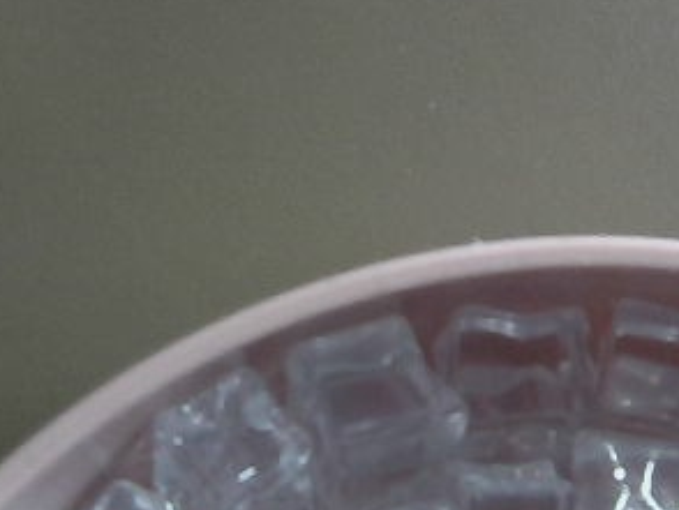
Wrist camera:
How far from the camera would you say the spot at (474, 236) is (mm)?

222 millimetres

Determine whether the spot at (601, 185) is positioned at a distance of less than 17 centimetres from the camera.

no

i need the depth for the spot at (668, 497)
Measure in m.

0.171 metres

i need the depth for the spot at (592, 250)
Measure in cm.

12.0 centimetres

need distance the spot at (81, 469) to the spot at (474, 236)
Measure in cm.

9.7 centimetres

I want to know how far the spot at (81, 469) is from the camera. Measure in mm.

158 millimetres

